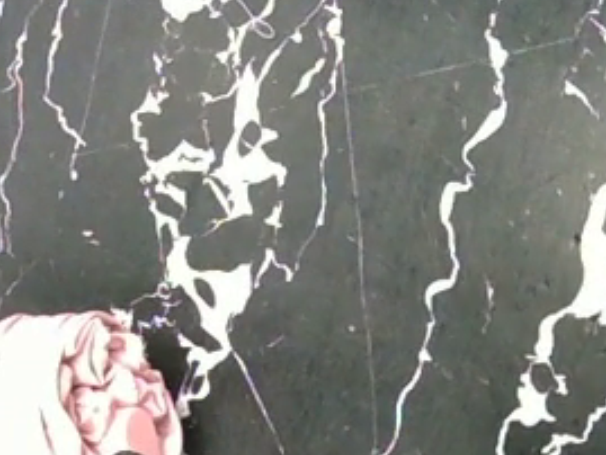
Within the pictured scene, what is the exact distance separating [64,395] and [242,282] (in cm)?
6.0

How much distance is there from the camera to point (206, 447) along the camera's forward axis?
0.265 meters

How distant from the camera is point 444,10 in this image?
24.7 centimetres

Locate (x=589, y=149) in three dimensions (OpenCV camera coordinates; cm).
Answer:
(6.6, -1.7, 22.9)

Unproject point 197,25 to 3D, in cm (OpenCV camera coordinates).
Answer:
(-2.9, -5.4, 27.7)

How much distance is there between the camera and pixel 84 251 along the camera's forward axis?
0.288 m

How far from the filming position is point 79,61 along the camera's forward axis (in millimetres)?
294

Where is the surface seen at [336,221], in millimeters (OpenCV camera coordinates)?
(9, -1, 254)

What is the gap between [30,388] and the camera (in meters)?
0.225

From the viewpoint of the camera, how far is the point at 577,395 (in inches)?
8.82

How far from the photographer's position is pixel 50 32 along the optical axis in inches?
11.77

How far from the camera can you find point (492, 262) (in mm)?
236

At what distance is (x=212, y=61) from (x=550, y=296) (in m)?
0.112

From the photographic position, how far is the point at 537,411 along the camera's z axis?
22.8cm
